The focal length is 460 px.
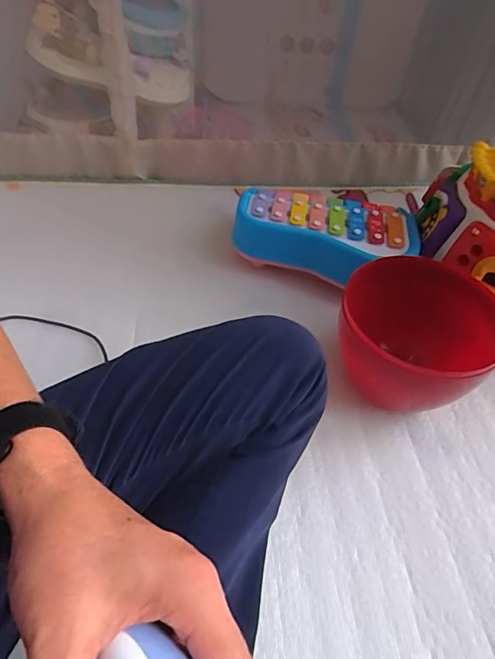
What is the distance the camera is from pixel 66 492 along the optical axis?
0.737 feet

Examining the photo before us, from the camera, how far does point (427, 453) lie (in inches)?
23.68

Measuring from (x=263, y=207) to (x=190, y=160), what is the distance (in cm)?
22.6

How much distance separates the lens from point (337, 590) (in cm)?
48.7

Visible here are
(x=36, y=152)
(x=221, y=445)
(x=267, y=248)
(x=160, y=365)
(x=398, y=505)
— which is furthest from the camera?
(x=36, y=152)

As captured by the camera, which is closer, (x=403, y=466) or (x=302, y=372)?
(x=302, y=372)

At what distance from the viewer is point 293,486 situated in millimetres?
557

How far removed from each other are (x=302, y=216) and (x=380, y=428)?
37.3 centimetres

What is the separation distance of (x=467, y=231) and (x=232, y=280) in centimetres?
40.0

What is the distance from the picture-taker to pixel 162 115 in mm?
922

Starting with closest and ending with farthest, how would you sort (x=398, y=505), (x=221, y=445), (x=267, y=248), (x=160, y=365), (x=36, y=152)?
(x=221, y=445), (x=160, y=365), (x=398, y=505), (x=267, y=248), (x=36, y=152)

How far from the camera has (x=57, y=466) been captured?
9.32 inches

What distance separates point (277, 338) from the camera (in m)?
0.437

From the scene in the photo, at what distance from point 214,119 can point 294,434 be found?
100.3 cm

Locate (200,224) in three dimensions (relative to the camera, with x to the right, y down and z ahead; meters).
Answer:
(-0.089, -0.198, 0.870)

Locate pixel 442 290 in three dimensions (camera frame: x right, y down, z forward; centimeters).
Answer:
(25.9, -5.2, 61.1)

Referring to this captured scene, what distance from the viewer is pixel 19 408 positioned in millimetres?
259

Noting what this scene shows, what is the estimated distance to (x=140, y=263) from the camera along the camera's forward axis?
0.912 meters

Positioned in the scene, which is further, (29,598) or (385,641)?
(385,641)

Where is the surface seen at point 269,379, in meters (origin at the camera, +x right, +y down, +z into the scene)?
(0.019, 0.044, 0.407)

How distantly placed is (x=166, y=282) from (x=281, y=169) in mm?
329

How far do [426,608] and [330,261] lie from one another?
0.483 meters

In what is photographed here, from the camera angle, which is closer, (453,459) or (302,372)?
(302,372)
